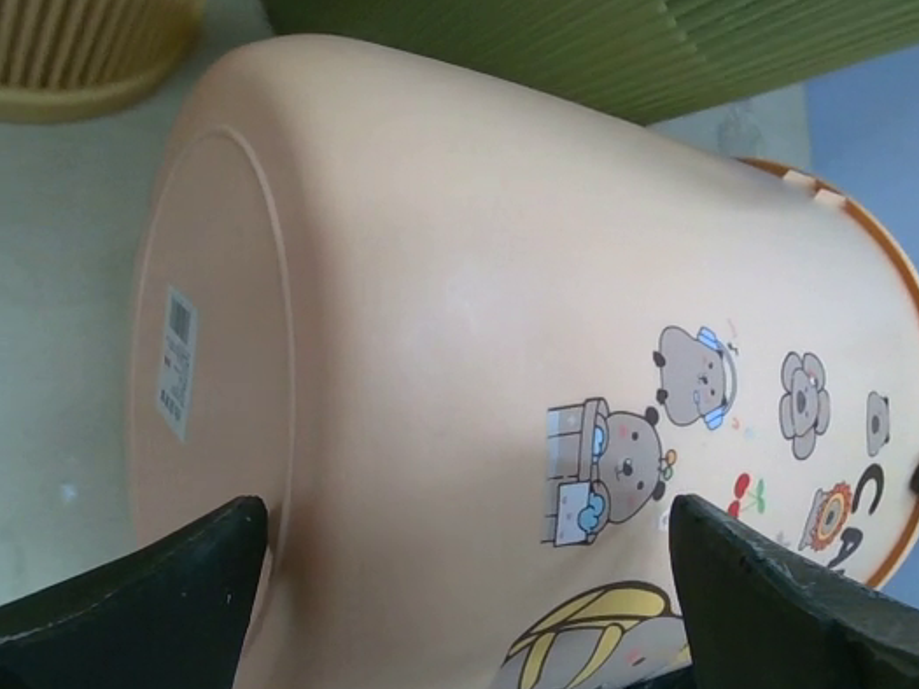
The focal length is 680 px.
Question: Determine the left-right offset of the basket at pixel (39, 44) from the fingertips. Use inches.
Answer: left 5.8 in

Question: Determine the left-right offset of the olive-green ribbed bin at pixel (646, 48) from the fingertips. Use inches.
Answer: right 2.2 in

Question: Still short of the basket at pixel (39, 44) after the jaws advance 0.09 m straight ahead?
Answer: yes

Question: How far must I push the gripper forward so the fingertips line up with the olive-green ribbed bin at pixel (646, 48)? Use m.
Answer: roughly 0.159 m

